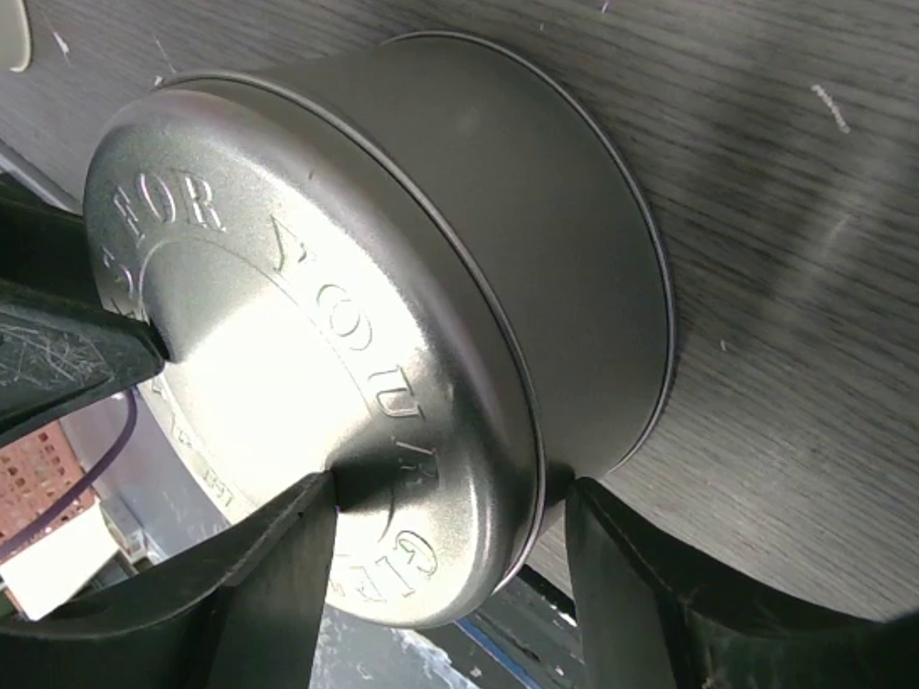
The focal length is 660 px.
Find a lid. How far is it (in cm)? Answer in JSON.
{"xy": [320, 317], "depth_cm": 12.1}
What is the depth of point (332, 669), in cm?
50.3
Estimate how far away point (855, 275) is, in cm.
12.1
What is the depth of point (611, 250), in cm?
13.1
